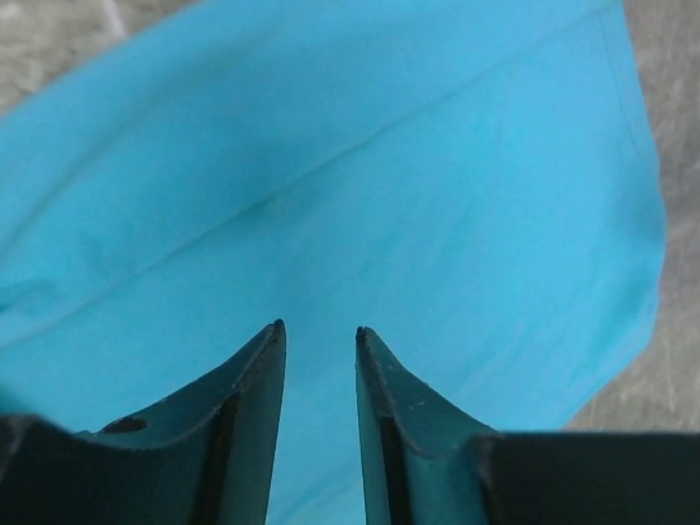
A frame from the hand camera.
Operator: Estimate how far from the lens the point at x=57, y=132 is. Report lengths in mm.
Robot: 181 millimeters.
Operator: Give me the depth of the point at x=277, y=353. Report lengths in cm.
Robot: 13.0 centimeters.
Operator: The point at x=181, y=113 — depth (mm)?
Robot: 201 millimeters.
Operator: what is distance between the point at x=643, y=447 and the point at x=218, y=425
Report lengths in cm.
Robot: 6.0 centimeters.
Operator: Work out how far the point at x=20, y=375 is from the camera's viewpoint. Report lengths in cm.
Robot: 19.4 centimeters.
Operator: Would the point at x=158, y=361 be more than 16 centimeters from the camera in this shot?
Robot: Yes.
